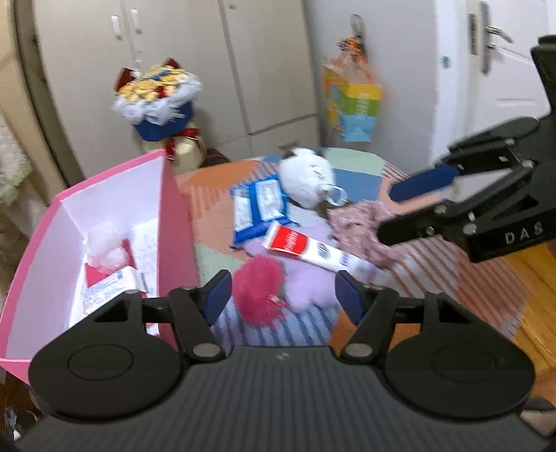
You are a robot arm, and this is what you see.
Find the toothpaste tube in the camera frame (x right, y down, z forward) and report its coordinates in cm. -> (3.2, 3.7, 25.0)
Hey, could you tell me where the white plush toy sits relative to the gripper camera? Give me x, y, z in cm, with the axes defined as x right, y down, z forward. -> (3.5, -4.7, 32.9)
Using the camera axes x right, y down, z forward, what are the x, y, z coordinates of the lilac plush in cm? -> (2.4, 6.4, 23.9)
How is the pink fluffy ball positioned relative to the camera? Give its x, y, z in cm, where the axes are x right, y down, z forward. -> (-1.9, 7.0, 22.4)
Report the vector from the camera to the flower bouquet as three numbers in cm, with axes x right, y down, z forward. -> (-32.3, -30.4, 59.7)
